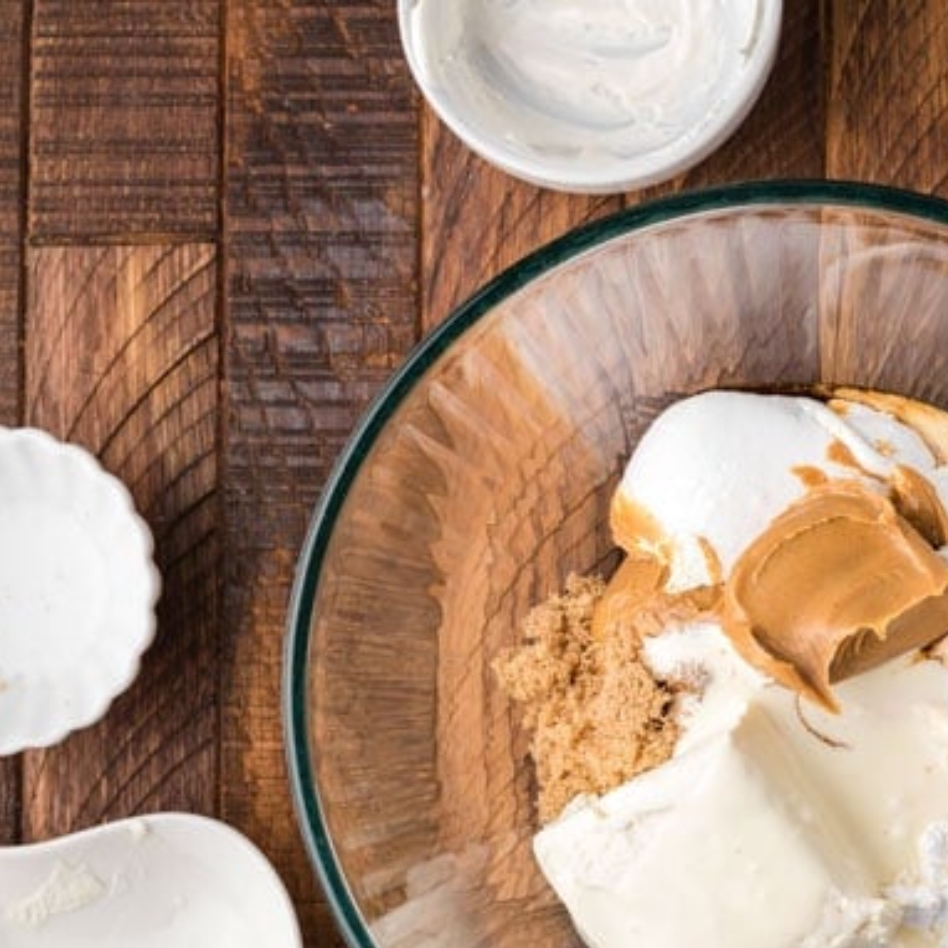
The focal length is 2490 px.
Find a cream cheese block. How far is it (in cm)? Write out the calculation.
Position in the image: (713, 877)
Edges: (542, 869), (872, 882)
Span in the image = √((872 - 542)² + (882 - 869)²) = 330 px
Real span ≈ 8.5 cm
Depth = focal length · real span / span in the image = 2490 · 8.5 / 330 = 64.1 cm
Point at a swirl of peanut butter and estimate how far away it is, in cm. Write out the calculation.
Position in the image: (837, 589)
Edges: (723, 626), (946, 562)
Span in the image = √((946 - 723)² + (626 - 562)²) = 232 px
Real span ≈ 6.0 cm
Depth = focal length · real span / span in the image = 2490 · 6.0 / 232 = 64.4 cm
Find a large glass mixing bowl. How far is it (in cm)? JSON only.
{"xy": [539, 519], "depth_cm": 69.3}
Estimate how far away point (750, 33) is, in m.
0.692
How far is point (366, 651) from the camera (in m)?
0.672
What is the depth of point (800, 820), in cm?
63.6
